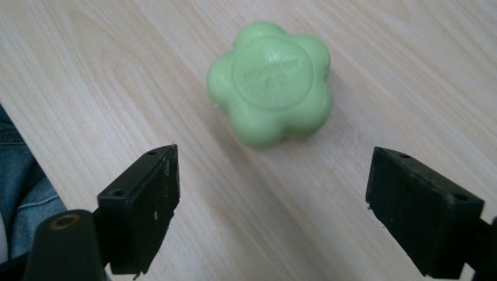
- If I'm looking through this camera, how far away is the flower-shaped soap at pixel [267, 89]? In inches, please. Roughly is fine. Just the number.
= 5
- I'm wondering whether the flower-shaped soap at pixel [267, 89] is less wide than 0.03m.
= No.
